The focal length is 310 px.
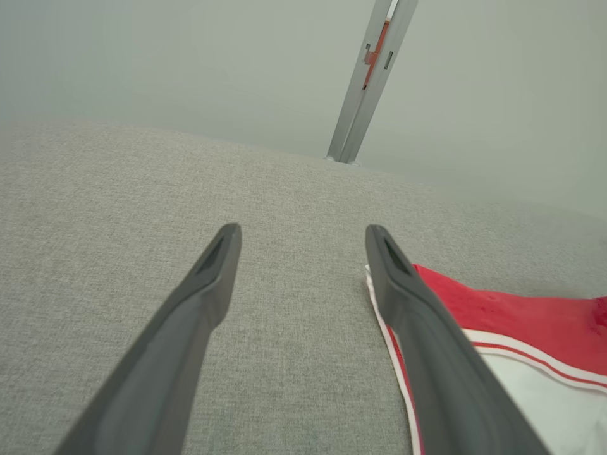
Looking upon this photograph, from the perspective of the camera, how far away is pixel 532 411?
0.676ft

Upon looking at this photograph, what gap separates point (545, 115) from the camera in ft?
2.412

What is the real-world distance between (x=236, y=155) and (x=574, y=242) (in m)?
0.490

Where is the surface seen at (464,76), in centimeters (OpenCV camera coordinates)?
(35.4, -33.3, 66.5)

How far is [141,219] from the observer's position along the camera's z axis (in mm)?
256

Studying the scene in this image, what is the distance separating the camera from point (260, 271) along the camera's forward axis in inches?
9.66

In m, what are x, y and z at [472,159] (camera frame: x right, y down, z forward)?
(0.439, -0.177, 0.799)

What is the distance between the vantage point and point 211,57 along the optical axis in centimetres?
60.6

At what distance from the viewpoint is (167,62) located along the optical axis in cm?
60.6

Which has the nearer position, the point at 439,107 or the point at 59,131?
the point at 59,131

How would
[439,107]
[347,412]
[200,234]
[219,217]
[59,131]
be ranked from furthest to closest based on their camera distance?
[439,107]
[59,131]
[219,217]
[200,234]
[347,412]

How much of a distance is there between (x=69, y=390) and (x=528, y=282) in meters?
0.398

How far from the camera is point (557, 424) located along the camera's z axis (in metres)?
0.203

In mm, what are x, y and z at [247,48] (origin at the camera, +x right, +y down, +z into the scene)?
(-113, -364, 602)

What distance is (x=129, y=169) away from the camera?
0.308 metres

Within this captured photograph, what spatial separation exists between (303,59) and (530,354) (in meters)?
0.615

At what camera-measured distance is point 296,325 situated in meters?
0.219

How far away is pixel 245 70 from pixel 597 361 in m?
0.682

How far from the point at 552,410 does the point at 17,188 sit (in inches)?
17.92

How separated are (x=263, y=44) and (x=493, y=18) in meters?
0.465

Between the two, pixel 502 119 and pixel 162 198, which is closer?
pixel 162 198

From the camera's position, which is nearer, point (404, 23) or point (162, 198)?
point (162, 198)

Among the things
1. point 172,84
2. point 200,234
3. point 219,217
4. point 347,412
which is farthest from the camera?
point 172,84
